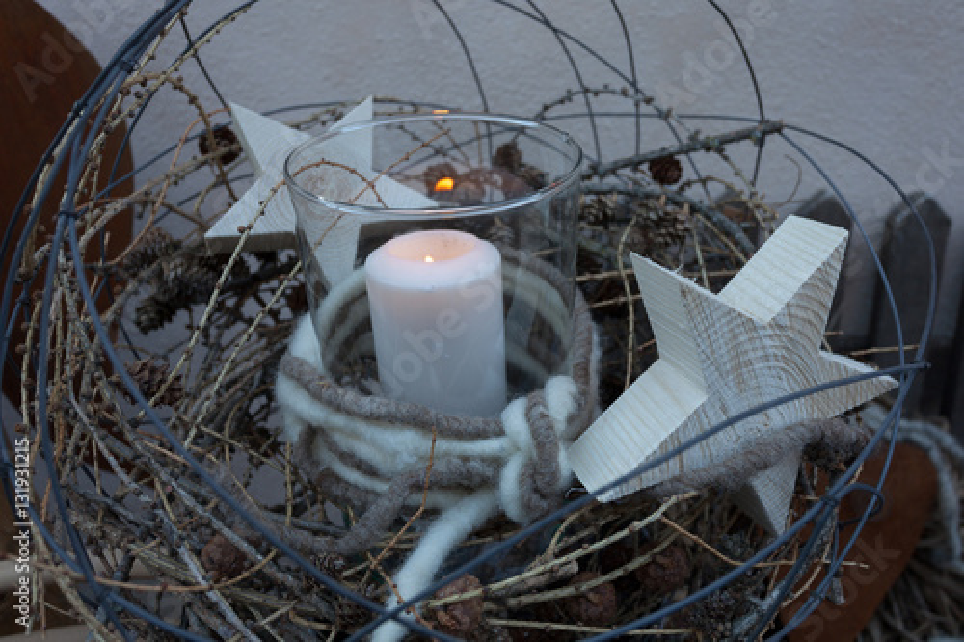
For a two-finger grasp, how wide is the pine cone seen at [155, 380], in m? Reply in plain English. Close to 0.024 m.
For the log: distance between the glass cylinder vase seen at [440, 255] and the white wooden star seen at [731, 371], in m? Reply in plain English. 0.160 m
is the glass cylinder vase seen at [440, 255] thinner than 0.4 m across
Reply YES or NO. YES
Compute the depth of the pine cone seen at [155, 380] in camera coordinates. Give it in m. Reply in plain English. 0.597 m or so.
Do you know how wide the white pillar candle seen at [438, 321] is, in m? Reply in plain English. 0.063 m, roughly.
